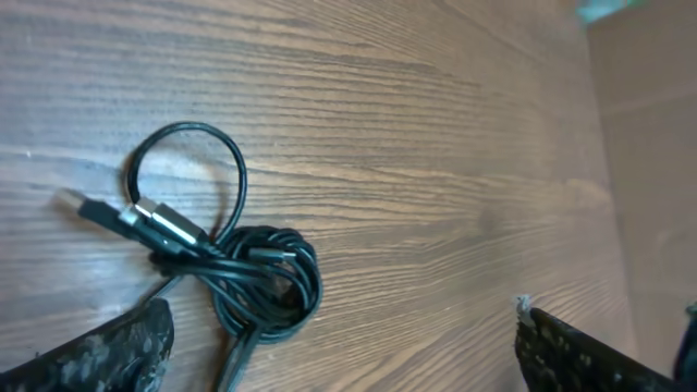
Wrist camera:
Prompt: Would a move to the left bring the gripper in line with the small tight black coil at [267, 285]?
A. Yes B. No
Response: A

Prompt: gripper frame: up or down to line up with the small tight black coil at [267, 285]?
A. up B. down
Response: B

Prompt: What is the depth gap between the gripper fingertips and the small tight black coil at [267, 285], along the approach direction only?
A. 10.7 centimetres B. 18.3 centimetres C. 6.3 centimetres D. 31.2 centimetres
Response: A

